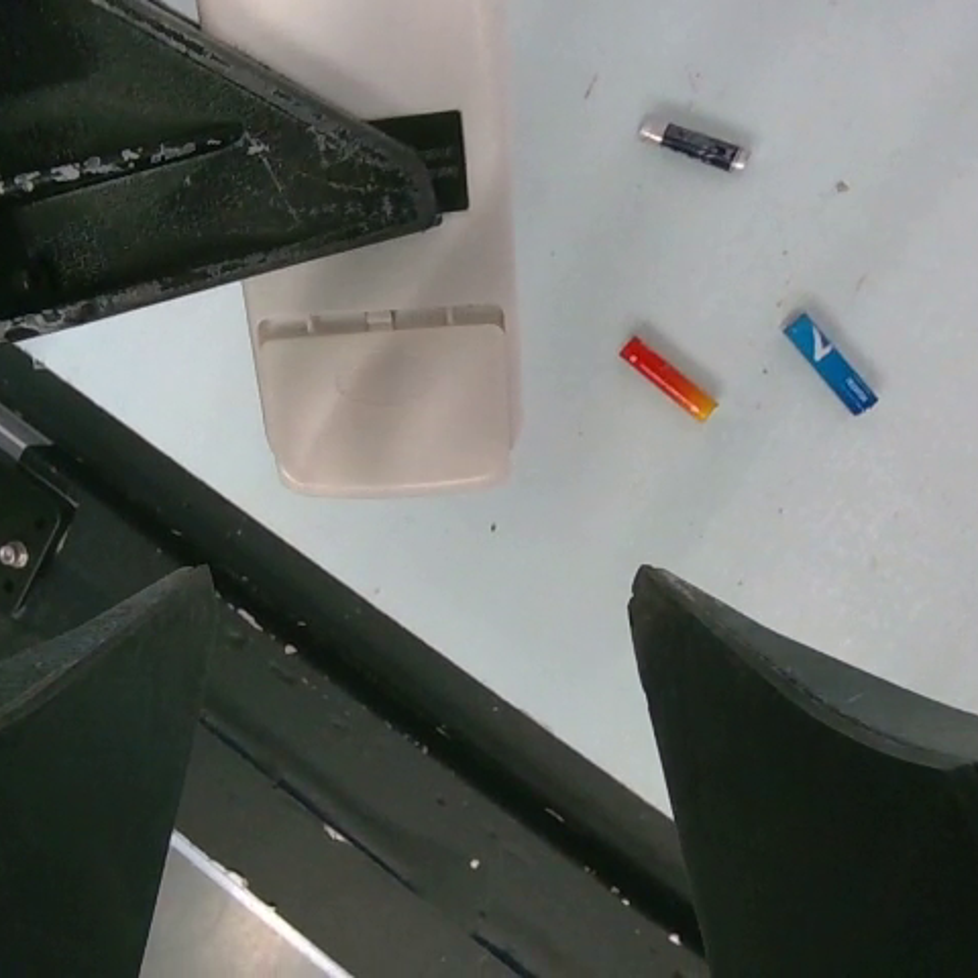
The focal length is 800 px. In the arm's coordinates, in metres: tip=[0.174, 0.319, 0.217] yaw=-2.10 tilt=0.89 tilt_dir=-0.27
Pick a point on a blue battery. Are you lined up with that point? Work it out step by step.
Blue battery: at (805, 335)
Where the gripper would land if it went straight down: (565, 516)
Error right in the picture ≈ 0.092 m
Error up in the picture ≈ 0.071 m
Picture right, in the arm's axes = (cos(yaw), sin(yaw)) = (cos(-2.10), sin(-2.10)) = (-0.505, -0.863)
Picture up, in the arm's axes = (-sin(yaw), cos(yaw)) = (0.863, -0.505)
Move = error right × picture right + error up × picture up = 0.092 × (-0.505, -0.863) + 0.071 × (0.863, -0.505) = (0.015, -0.115) m
Goal = tip + move = (0.174, 0.319) + (0.015, -0.115) = (0.189, 0.204) m
Distance to move = √(0.015² + (-0.115)²) = 0.116 m
Lined up (within 0.02 m)? 0.116 ≥ 0.02, so no
